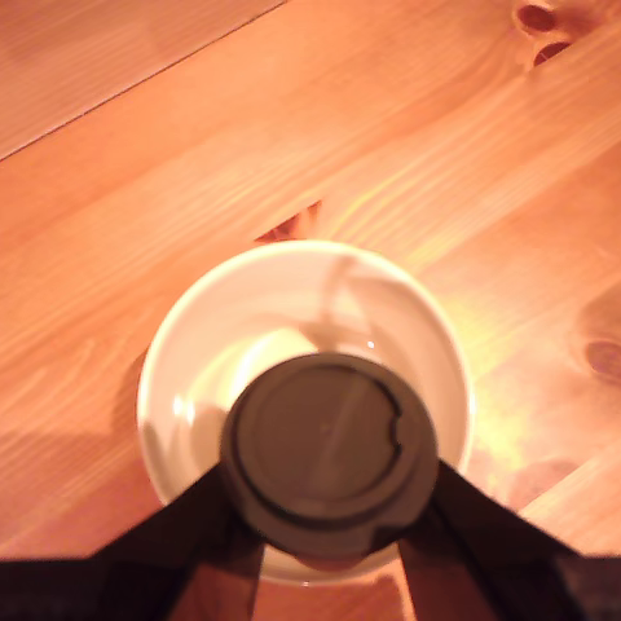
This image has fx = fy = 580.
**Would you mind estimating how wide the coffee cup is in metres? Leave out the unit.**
0.033

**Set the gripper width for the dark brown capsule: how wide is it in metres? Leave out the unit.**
0.033

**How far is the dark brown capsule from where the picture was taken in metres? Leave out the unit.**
0.088

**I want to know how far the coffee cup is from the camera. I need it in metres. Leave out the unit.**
0.092

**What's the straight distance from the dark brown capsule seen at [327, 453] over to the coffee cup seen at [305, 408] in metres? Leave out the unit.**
0.008

